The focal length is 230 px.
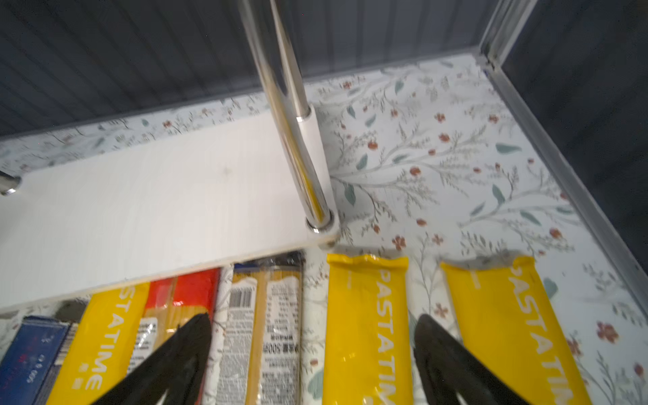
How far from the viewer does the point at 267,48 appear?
4.74 inches

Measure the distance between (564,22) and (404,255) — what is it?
392mm

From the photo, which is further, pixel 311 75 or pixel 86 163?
pixel 311 75

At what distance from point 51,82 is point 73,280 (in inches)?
18.37

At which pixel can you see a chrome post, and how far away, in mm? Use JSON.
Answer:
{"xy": [301, 157], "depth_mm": 162}

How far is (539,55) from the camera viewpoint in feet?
1.20

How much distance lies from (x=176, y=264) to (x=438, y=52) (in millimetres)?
557

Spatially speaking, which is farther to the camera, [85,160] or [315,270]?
[85,160]

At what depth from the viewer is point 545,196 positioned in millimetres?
282

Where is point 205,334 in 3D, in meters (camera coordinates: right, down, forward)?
(-0.042, 0.051, 0.090)

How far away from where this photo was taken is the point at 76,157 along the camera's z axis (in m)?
0.46

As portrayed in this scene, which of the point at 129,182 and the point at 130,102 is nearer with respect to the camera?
the point at 129,182

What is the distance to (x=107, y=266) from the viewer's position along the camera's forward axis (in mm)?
258

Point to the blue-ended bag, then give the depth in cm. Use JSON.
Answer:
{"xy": [259, 316], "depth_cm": 25.0}

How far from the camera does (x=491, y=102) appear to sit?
36.1 cm

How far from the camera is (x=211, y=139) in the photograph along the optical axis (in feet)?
1.07

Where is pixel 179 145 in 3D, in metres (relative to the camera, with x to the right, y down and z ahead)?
(-0.192, -0.070, 0.330)

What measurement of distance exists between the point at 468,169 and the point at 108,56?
0.66 m

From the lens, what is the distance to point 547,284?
0.797ft
